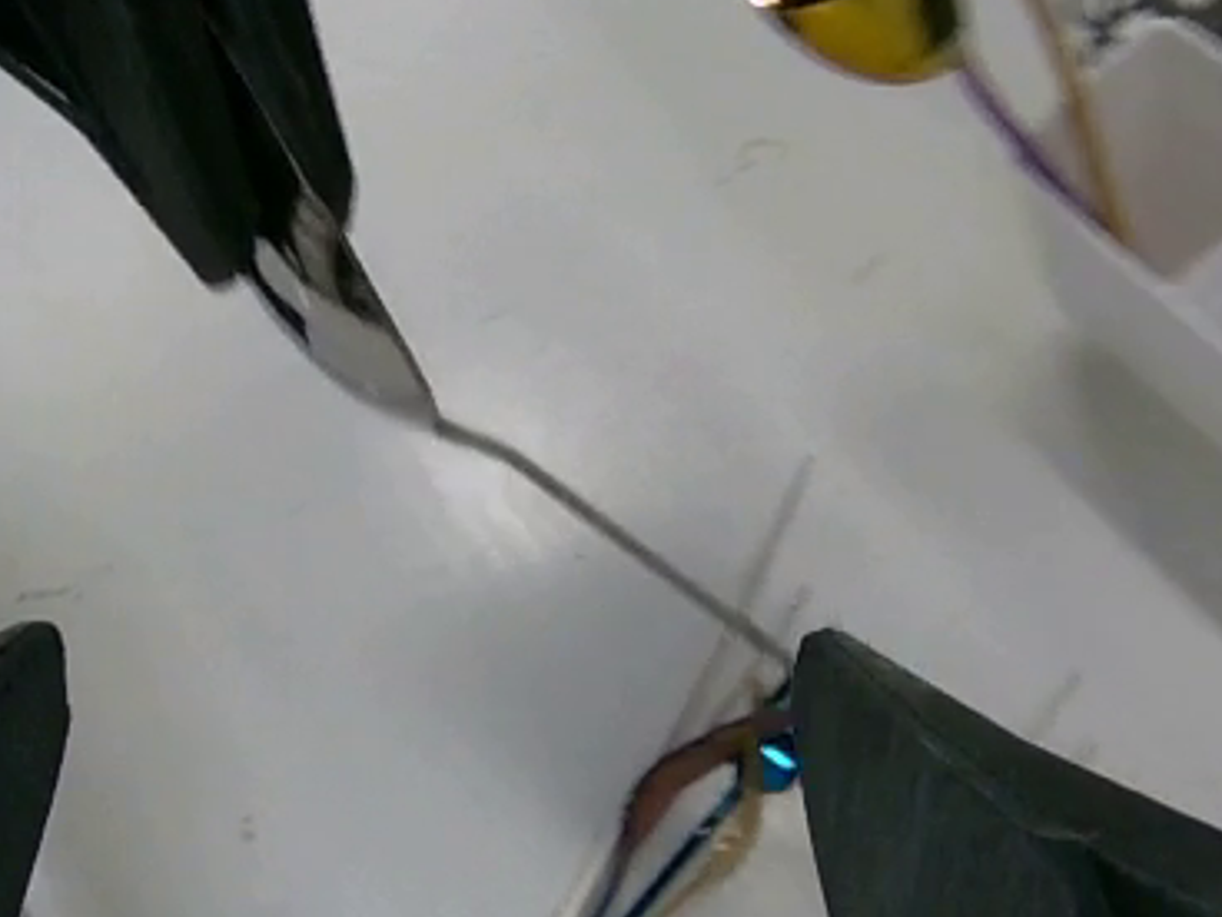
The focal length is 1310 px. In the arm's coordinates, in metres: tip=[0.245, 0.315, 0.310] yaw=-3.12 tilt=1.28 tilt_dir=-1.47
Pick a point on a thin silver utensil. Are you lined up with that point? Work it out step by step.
Thin silver utensil: pixel (556, 490)
Spot straight below the gripper: (688, 899)
Error right in the picture ~ -0.039 m
Error up in the picture ~ 0.141 m
Picture right, in the arm's axes = (cos(yaw), sin(yaw)) = (cos(-3.12), sin(-3.12)) = (-1.000, -0.022)
Picture up, in the arm's axes = (-sin(yaw), cos(yaw)) = (0.022, -1.000)
Move = error right * picture right + error up * picture up = -0.039 * (-1.000, -0.022) + 0.141 * (0.022, -1.000) = (0.042, -0.140) m
Goal = tip + move = (0.245, 0.315) + (0.042, -0.140) = (0.287, 0.175) m
Length of the move = sqrt(0.042**2 + (-0.140)**2) = 0.146 m
Lined up (within 0.02 m)? 0.146 >= 0.02, so no
